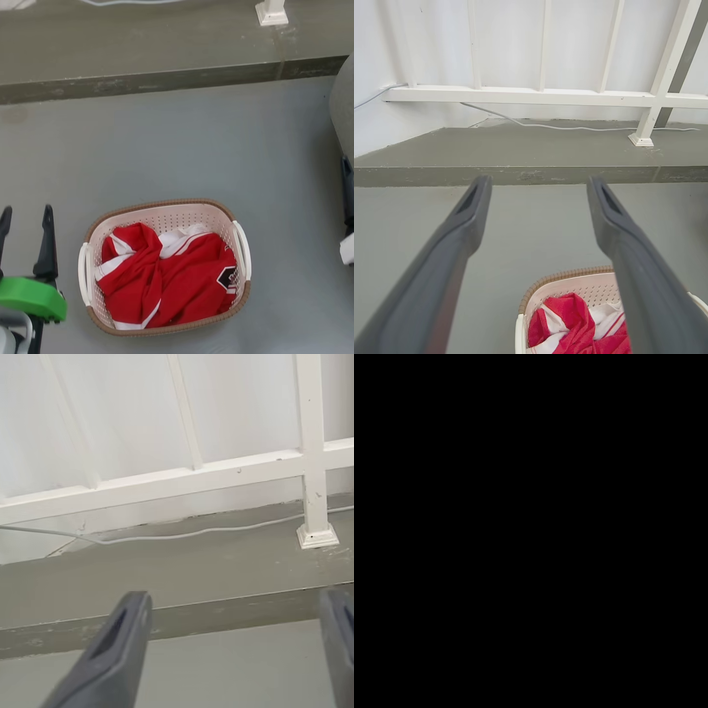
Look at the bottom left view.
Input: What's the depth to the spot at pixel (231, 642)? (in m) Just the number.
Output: 0.725
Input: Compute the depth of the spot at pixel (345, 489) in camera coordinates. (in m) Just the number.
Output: 0.980
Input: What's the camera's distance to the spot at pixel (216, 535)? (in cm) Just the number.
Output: 92.3
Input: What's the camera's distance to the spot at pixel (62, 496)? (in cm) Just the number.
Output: 80.6
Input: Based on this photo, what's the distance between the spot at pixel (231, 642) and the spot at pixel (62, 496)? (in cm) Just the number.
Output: 40.8
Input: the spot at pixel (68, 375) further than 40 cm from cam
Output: yes
